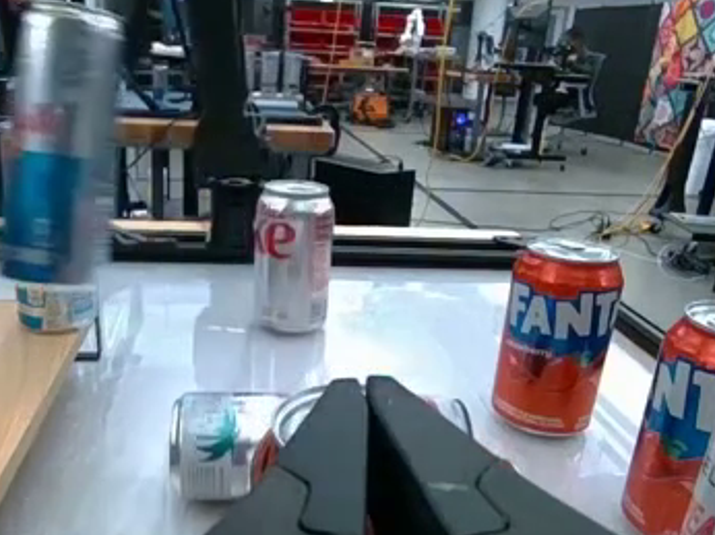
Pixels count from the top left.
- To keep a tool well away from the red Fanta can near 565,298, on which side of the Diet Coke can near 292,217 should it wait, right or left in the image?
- Left.
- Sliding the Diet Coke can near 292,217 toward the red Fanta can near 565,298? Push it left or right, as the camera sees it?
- Right.
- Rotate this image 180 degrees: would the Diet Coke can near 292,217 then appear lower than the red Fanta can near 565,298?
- Yes.
